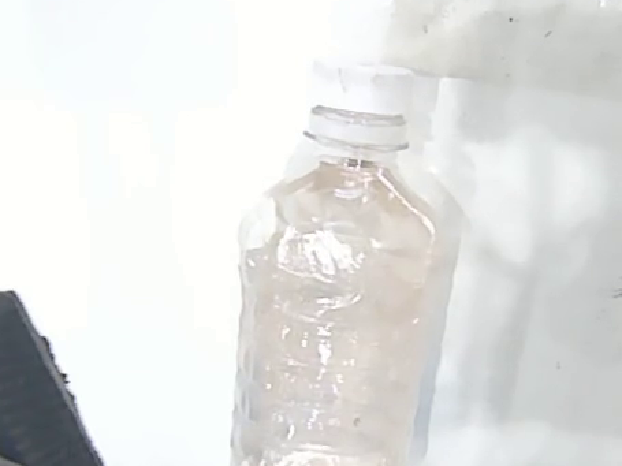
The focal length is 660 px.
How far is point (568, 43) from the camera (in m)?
0.205
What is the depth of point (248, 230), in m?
0.207
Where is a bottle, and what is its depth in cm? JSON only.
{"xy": [342, 245], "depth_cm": 18.7}
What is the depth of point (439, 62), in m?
0.212
